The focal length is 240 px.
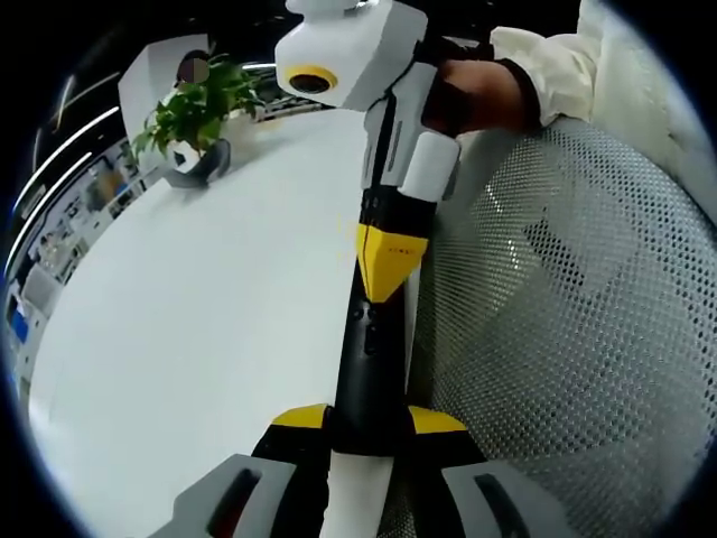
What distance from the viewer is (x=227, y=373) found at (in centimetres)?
13.8

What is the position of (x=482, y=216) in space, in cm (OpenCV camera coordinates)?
(8.7, -5.6, 16.5)

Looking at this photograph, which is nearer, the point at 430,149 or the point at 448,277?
the point at 430,149

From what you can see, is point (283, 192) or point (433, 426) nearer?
point (433, 426)

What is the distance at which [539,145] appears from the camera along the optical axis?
4.41 inches

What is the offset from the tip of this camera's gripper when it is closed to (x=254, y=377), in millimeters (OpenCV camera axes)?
(-76, 9, 13)

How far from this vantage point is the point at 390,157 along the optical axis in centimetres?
10.1

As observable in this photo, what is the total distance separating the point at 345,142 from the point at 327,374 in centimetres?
51.5

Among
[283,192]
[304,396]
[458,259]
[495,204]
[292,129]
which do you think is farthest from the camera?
[292,129]

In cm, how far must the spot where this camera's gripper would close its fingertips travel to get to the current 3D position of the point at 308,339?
5.4

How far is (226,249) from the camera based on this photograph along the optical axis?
231 millimetres

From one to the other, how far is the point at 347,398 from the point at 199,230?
0.319 meters

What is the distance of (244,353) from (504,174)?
0.237 metres

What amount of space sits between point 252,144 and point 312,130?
0.754 feet

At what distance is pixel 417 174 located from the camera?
9.2 centimetres

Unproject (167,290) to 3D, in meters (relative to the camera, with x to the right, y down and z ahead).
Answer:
(-0.232, 0.002, 0.196)

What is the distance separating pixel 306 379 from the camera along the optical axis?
13.7 centimetres

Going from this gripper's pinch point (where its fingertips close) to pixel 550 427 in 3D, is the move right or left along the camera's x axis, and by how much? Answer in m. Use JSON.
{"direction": "right", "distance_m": 0.087}

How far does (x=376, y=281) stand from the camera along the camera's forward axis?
12.9 centimetres

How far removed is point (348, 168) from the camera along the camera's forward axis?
0.352m

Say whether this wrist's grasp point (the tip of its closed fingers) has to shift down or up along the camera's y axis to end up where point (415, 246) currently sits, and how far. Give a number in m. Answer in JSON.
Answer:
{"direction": "up", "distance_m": 0.072}

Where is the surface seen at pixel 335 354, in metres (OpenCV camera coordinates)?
(-0.023, 0.043, 0.148)

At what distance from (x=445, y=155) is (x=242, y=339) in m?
0.175

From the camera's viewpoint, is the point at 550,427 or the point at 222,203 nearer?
the point at 550,427

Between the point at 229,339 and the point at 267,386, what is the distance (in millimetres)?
54

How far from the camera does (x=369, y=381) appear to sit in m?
0.108

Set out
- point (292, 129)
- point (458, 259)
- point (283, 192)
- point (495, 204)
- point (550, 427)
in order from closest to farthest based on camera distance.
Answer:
1. point (550, 427)
2. point (495, 204)
3. point (458, 259)
4. point (283, 192)
5. point (292, 129)
